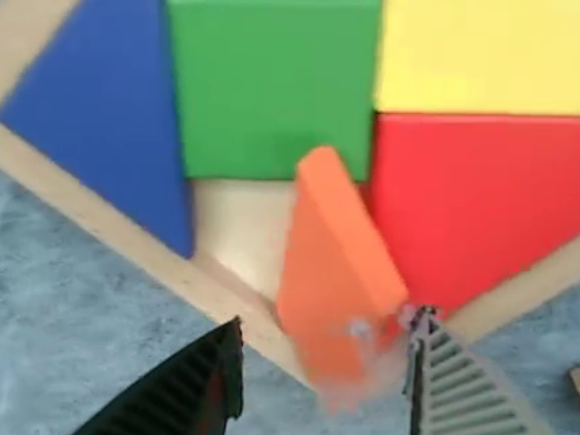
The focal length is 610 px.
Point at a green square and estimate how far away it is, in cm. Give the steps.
Pixel: (274, 58)
Edge pixels: (177, 80), (373, 81)
Span in the image = √((373 - 177)² + (81 - 80)²) = 196 px
Physical span ≈ 3.5 cm
Depth = focal length × physical span / span in the image = 610 × 3.5 / 196 = 10.9 cm
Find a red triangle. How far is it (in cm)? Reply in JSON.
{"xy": [477, 195], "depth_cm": 12.0}
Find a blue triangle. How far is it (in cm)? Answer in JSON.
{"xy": [91, 102], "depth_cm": 11.1}
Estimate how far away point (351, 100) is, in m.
0.108
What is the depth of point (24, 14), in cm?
10.3
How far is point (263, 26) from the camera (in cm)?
10.1
